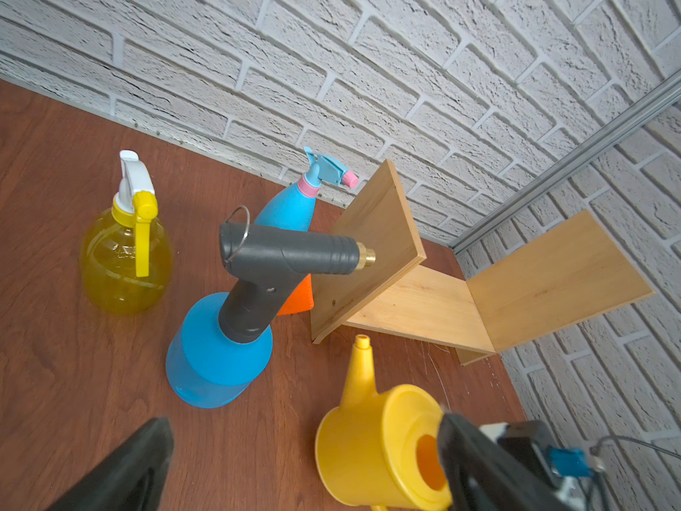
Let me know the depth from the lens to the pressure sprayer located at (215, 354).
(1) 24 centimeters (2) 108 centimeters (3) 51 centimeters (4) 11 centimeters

1

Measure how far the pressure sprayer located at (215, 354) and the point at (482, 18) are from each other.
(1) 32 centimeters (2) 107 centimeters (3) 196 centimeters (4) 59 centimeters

4

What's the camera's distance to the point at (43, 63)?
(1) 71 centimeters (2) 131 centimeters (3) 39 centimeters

3

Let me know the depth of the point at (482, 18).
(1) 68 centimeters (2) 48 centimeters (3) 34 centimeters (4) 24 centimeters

2

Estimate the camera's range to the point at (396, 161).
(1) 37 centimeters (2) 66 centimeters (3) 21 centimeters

2

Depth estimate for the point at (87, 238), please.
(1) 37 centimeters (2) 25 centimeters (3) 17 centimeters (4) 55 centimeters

2

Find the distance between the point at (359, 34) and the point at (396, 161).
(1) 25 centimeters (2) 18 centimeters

1

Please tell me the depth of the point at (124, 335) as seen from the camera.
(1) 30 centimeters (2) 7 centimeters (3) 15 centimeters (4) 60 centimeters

1

